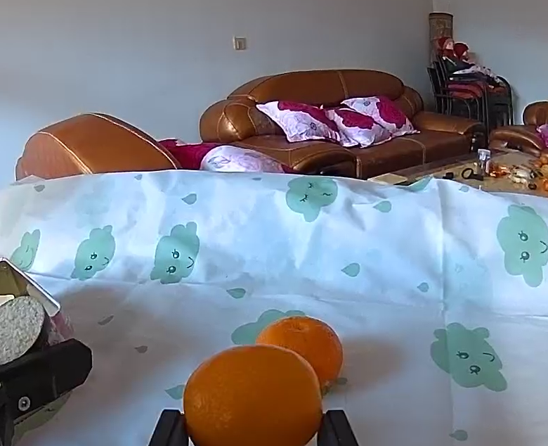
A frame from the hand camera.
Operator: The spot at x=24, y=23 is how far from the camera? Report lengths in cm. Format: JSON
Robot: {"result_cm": 191.0}
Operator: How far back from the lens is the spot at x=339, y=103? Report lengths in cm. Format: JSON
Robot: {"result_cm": 299.2}
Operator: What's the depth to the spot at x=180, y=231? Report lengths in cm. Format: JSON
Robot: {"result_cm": 37.3}
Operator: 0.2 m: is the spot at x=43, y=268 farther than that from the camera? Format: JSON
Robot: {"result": true}
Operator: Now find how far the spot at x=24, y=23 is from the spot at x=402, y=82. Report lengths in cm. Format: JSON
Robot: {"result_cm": 319.8}
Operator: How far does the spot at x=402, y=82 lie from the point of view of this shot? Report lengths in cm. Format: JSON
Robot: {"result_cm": 385.5}
